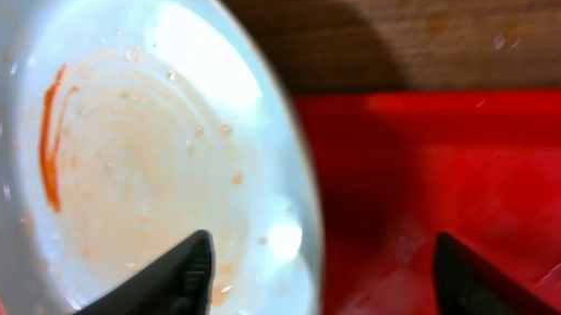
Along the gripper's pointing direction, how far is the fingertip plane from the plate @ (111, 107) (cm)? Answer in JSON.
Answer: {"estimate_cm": 5.6}
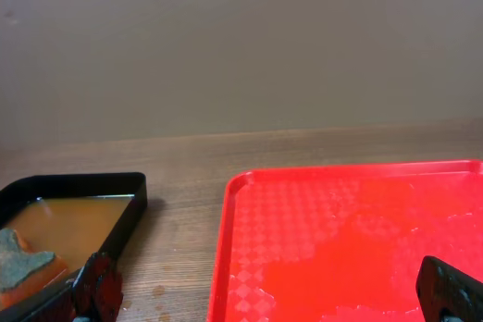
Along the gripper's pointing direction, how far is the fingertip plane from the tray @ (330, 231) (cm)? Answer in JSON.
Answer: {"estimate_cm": 21.2}
